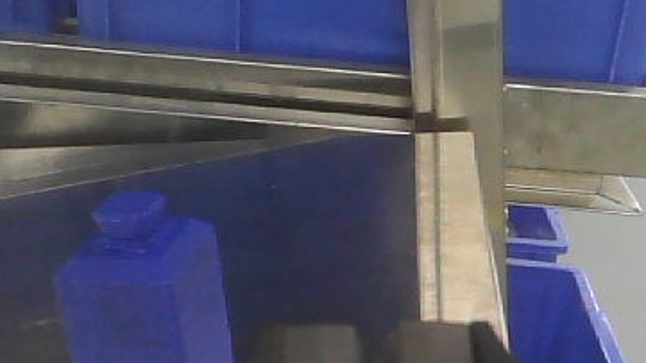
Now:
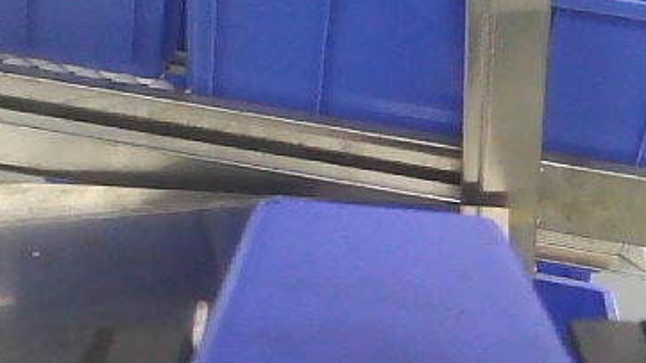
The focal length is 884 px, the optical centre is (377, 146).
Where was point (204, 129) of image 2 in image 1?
[102, 80]
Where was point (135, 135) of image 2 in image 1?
[18, 89]
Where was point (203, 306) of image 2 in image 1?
hidden
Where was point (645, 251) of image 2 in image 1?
[627, 186]
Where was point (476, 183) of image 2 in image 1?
[431, 112]
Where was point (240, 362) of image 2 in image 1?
moved
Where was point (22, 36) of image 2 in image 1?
out of view
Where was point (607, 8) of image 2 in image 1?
out of view
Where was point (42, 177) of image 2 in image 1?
out of view
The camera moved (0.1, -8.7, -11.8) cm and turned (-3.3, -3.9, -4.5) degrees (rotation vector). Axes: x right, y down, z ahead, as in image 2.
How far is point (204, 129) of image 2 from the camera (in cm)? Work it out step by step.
Match in image 1: (102, 80)
Lens distortion: small
With the camera's turn undone = (102, 80) rotated by (3.3, 3.9, 4.5) degrees = (173, 11)
Shift in y = 11 − 129 = -118 px
Pixels from centre = 11 − 146 = -135 px
Depth = (focal length × move down − pixels from centre × move ahead) ÷ shift = (884 × (-8.7) − (-135) × (-11.8)) ÷ (-118) = (-7690.8 − 1593) ÷ (-118) = -9283.8 ÷ (-118) = 78.7 cm
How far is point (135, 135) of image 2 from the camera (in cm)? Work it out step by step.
Match in image 1: (18, 89)
Lens distortion: small
With the camera's turn undone = (18, 89) rotated by (3.3, 3.9, 4.5) degrees = (92, 14)
Shift in y = 14 − 135 = -121 px
Pixels from centre = 14 − 146 = -132 px
Depth = (focal length × move down − pixels from centre × move ahead) ÷ shift = (884 × (-8.7) − (-132) × (-11.8)) ÷ (-121) = (-7690.8 − 1557.6) ÷ (-121) = -9248.4 ÷ (-121) = 76.4 cm
